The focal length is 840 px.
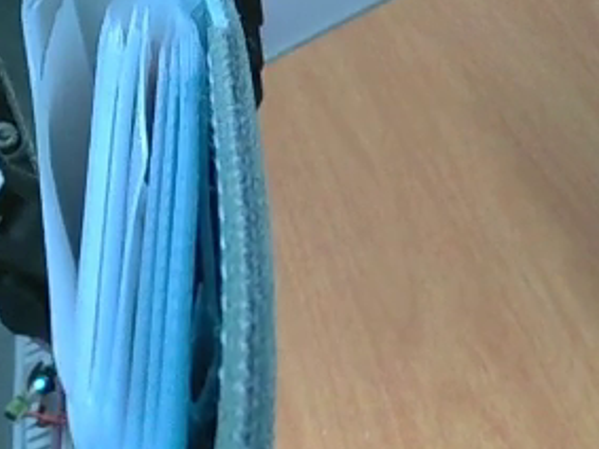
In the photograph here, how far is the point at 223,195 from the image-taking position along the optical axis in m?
0.078

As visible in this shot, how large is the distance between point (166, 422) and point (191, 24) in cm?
4.2

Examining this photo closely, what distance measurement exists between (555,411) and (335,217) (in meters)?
0.202

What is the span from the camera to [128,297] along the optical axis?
2.91 inches

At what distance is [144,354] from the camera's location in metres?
0.072

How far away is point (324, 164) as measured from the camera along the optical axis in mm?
610

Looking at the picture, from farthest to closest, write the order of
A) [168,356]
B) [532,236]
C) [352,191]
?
[352,191], [532,236], [168,356]

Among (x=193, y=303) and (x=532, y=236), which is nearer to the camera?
(x=193, y=303)

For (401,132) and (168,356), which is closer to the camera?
(168,356)

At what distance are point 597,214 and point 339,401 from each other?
17.7cm

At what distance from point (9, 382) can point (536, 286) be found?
35.9 centimetres

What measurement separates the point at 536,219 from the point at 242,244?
45.6 centimetres

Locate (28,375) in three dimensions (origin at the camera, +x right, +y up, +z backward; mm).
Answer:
(-194, -108, -573)

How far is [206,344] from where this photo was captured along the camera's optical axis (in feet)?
0.243

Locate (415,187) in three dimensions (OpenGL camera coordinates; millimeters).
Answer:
(73, 22, -561)

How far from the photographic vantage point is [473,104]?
0.592 m

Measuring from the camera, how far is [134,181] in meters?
0.080

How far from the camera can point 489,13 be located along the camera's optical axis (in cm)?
64.7

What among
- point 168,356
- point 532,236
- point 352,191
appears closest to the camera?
point 168,356

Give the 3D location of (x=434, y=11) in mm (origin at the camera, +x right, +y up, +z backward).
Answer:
(99, 159, -674)

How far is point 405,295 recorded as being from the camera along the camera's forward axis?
1.661ft

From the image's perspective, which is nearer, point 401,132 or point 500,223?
point 500,223
